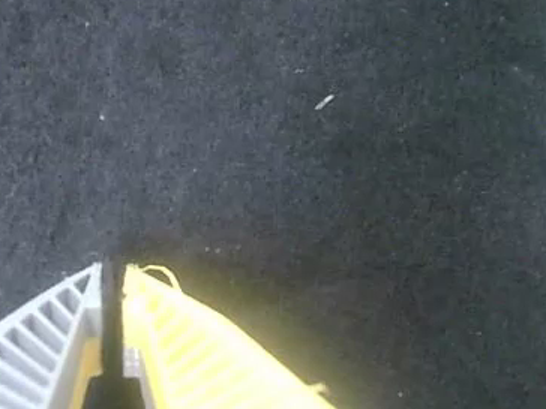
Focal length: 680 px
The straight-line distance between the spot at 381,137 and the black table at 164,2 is 0.054 m.
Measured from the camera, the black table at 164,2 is 0.143 m away.
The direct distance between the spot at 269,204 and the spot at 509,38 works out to 0.062 m.
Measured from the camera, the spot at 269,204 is 0.144 m away.
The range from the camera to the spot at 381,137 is 0.148 m.
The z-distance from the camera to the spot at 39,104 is 0.141 m.
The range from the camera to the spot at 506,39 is 0.152 m.
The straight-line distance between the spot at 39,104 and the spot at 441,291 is 0.093 m.
